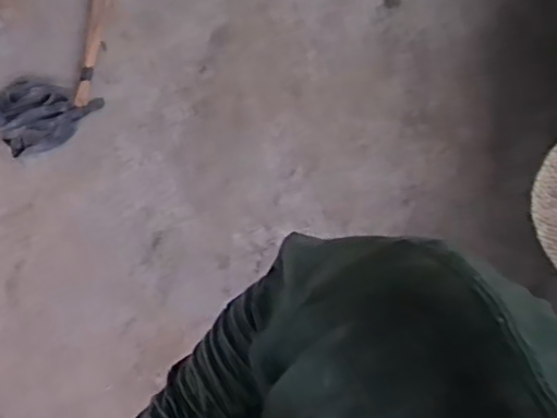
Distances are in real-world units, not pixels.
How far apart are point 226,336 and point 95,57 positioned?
1470 mm

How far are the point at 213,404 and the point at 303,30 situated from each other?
1.557m

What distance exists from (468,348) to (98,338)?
4.949 feet

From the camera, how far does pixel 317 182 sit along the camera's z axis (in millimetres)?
1762

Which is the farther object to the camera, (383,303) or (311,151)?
(311,151)

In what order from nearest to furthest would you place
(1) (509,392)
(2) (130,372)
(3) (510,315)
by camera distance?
(1) (509,392) → (3) (510,315) → (2) (130,372)

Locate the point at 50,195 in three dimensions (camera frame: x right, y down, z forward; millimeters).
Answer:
(-621, -36, 1771)

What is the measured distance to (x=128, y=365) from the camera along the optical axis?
5.413 feet

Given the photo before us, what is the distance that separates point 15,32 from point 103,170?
0.477m

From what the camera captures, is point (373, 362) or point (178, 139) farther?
point (178, 139)

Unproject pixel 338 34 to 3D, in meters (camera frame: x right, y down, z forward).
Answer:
(0.157, -0.467, 1.775)

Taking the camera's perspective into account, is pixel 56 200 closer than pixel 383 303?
No

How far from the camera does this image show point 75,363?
162.9 cm

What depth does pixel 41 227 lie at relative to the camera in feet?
5.616

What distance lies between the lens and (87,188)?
1.769 meters

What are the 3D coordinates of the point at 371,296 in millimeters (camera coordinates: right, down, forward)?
(36, 34, 270)

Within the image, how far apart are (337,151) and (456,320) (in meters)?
1.450

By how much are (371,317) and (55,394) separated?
5.006 feet

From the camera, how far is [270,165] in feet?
5.919

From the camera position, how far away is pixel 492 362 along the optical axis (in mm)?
236

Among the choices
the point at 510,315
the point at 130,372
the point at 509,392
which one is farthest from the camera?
the point at 130,372

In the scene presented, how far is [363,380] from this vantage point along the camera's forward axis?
0.836ft

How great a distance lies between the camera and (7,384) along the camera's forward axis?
1.574 meters
